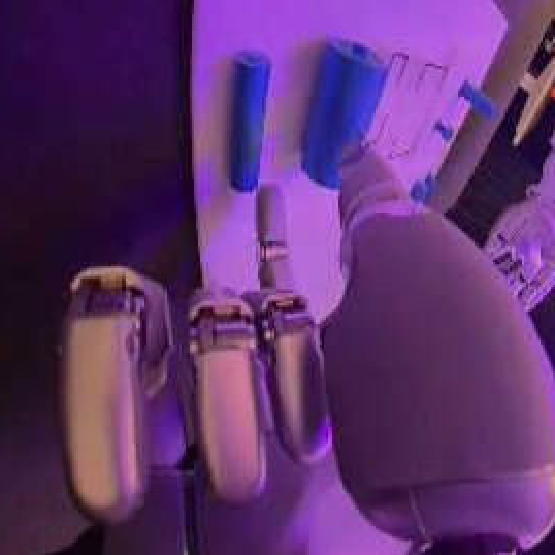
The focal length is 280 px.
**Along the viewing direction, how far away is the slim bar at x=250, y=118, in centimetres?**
Around 11.1 cm.

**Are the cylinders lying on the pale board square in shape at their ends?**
No, the cylinders have rounded ends.

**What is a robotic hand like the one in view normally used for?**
It is used for grasping and handling objects.

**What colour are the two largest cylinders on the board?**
Blue

